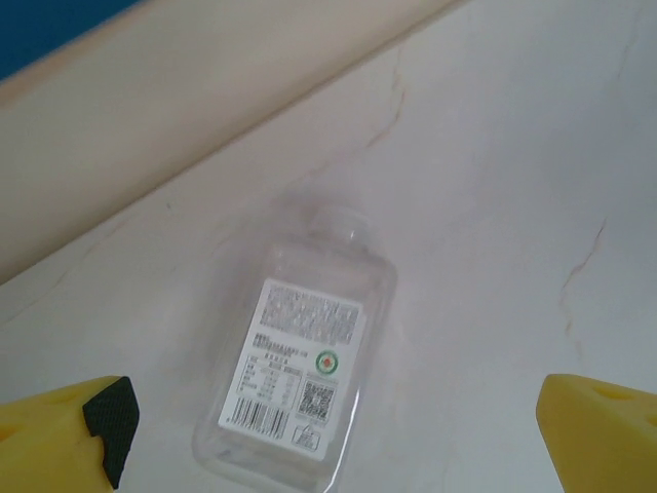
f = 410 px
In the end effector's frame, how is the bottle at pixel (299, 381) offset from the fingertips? 18 millimeters left; 89 millimeters down; 96 millimeters forward
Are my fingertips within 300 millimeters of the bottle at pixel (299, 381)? yes
